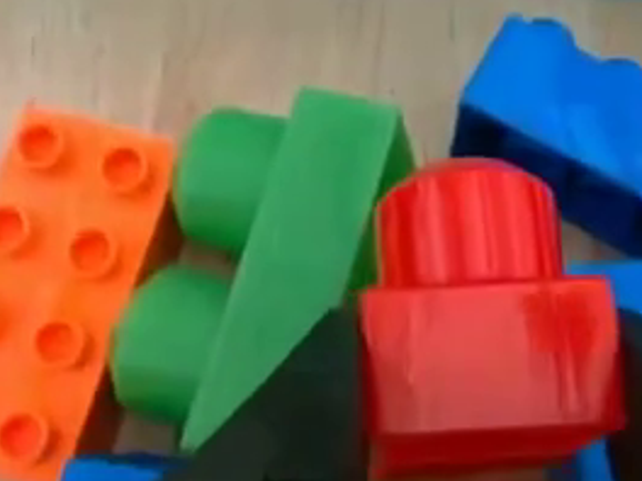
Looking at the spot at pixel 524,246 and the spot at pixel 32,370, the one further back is the spot at pixel 32,370.
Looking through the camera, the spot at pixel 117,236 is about 142 millimetres away.
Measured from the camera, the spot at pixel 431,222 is 100 millimetres away.
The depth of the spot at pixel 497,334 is 91 millimetres.
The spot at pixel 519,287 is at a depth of 92 millimetres.
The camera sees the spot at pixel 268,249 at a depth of 130 millimetres.
